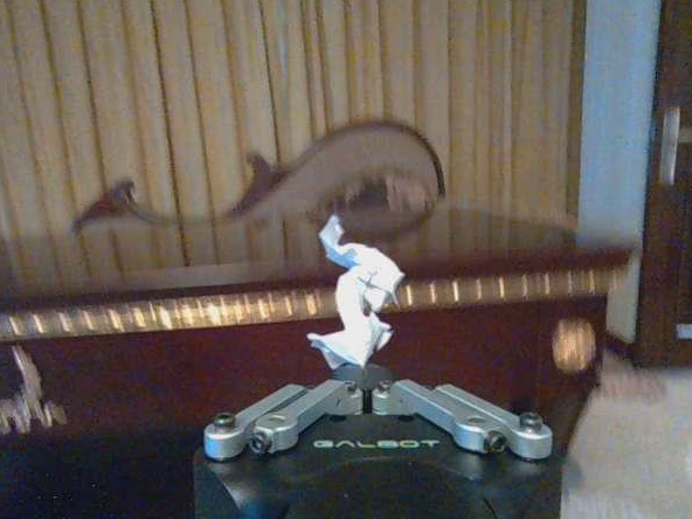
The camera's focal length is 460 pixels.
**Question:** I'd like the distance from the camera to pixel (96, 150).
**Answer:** 236.7 cm.

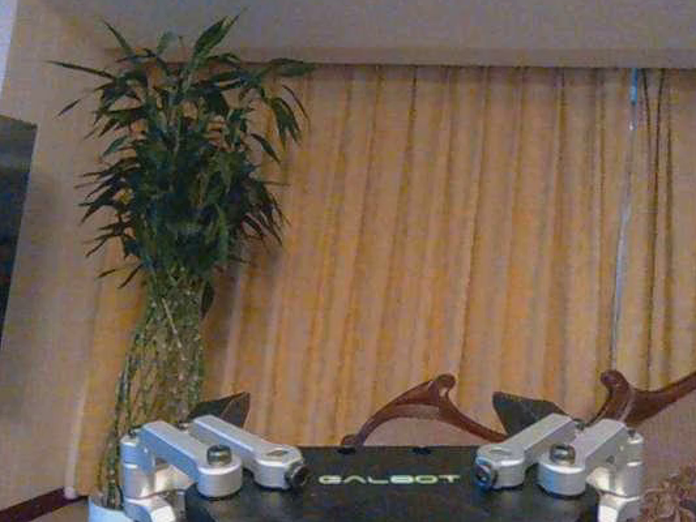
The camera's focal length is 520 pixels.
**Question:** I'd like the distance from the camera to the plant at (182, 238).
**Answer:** 184.0 cm.

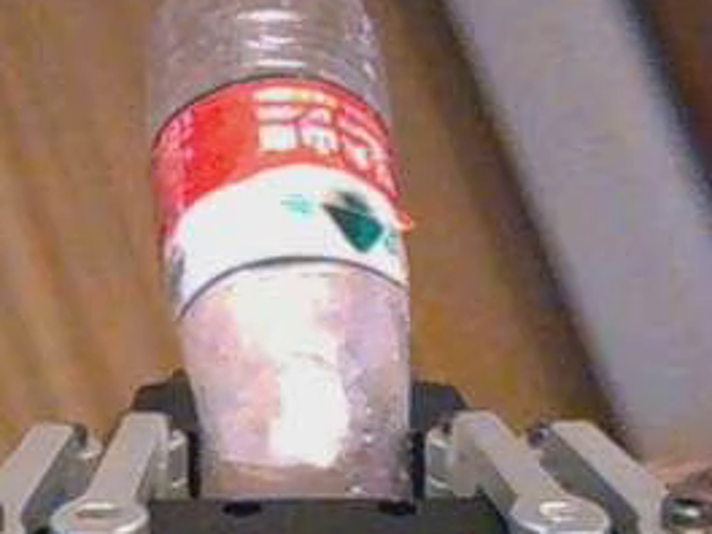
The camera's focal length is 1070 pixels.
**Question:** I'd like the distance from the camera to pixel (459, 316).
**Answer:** 225.2 cm.

